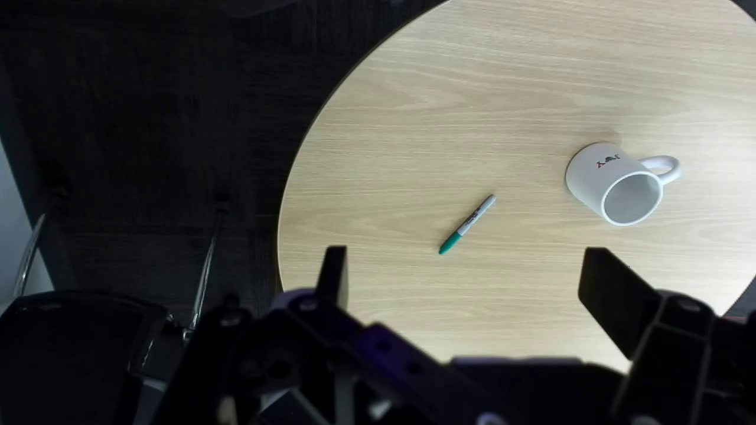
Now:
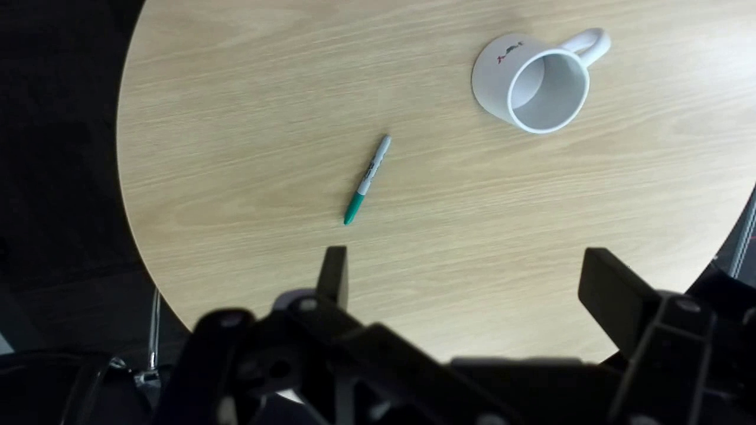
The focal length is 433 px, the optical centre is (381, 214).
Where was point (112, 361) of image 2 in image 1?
[168, 315]
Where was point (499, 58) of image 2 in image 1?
[599, 163]
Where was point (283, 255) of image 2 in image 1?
[384, 267]
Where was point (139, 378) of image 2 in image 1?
[183, 334]
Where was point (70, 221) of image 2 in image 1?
[135, 179]
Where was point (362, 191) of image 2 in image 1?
[462, 232]
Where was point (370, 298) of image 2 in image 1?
[435, 313]
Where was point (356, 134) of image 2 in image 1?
[470, 190]
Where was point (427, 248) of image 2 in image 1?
[492, 284]
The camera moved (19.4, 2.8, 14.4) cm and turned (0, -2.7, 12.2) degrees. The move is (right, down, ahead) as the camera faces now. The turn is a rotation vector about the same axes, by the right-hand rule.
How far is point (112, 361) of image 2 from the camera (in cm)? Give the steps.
In image 1: (168, 315)
Lens distortion: small
Without the rotation = (168, 315) rotated by (0, 2.7, -12.2) degrees = (218, 353)
Shift in x = 218 - 112 = 106 px
Pixels from centre = 218 - 381 = -163 px
Depth = (focal length * move right - pixels from centre * move ahead) / shift = (433 * 19.4 - (-163) * 14.4) / 106 = (8400.2 - (-2347.2)) / 106 = 10747.4 / 106 = 101.4 cm
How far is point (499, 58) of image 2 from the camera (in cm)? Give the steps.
In image 1: (599, 163)
Lens distortion: small
Without the rotation = (599, 163) rotated by (0, 2.7, -12.2) degrees = (609, 114)
Shift in x = 609 - 499 = 110 px
Pixels from centre = 609 - 381 = 228 px
Depth = (focal length * move right - pixels from centre * move ahead) / shift = (433 * 19.4 - 228 * 14.4) / 110 = (8400.2 - 3283.2) / 110 = 5117 / 110 = 46.5 cm
